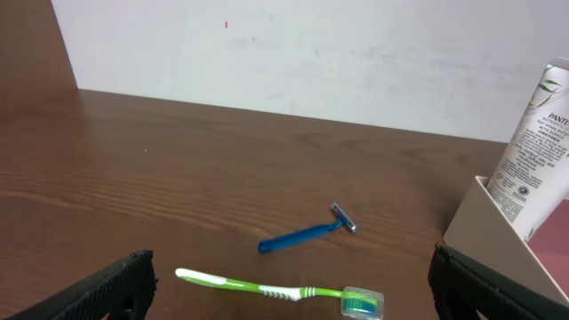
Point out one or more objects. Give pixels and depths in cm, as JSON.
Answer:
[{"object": "green toothbrush", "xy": [276, 289], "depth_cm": 25.9}, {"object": "blue razor", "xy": [306, 233], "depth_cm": 32.6}]

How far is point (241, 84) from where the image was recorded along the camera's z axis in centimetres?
60.1

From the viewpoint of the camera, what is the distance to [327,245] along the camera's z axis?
0.319 m

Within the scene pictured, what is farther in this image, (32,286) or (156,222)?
(156,222)

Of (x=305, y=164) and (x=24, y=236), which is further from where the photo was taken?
(x=305, y=164)

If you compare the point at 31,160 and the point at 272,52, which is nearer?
the point at 31,160

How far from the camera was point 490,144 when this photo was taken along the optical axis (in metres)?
0.579

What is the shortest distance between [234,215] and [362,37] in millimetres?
396

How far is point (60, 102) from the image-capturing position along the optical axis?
58.6 cm

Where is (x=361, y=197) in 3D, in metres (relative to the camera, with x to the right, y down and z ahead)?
(0.104, 0.051, 0.398)

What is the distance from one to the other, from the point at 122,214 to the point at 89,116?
0.313 meters

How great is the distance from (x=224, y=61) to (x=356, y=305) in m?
0.500

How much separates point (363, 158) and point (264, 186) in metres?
0.187

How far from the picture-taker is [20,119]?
0.510 meters

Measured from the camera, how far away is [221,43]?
564mm

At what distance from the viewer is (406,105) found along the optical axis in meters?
0.577

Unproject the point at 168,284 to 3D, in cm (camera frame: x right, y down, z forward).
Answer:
(-10.7, 11.4, 26.3)

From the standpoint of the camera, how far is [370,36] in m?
0.522
